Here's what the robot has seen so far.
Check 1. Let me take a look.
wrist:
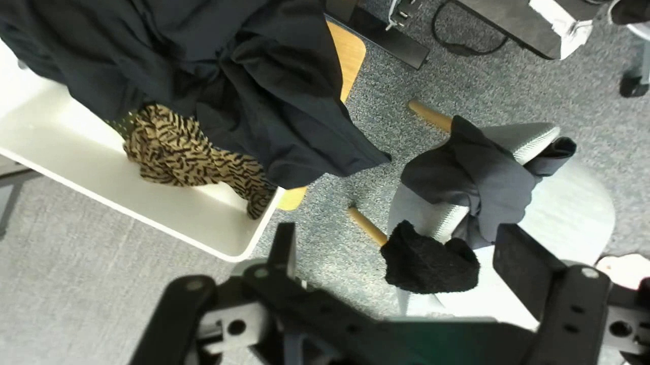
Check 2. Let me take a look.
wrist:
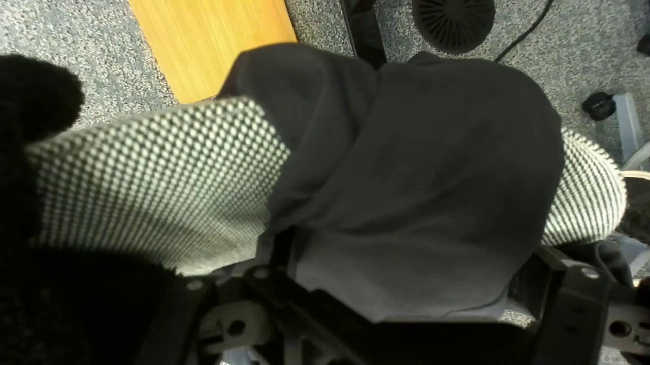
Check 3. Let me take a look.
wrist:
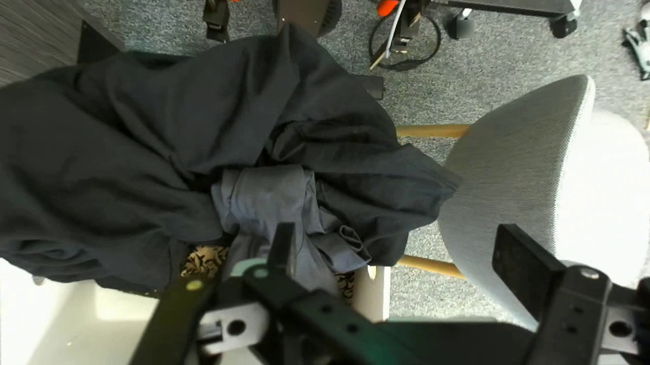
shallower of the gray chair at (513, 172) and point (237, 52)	Point (237, 52).
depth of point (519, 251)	14.0 centimeters.
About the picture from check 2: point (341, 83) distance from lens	11.1 centimeters.
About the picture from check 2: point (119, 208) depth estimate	11.6 centimeters.
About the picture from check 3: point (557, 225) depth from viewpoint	46.2 centimeters.
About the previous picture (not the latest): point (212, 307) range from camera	10.6 centimeters.
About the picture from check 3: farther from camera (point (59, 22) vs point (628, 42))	Point (628, 42).
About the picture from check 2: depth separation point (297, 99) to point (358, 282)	3.2 centimeters.
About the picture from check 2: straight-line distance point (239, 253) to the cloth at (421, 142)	9.1 centimeters.
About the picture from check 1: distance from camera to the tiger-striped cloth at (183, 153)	56.5 centimeters.
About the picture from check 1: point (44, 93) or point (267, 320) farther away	Point (44, 93).
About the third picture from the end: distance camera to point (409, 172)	64.7 centimeters.
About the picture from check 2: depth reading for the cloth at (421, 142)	11.5 centimeters.
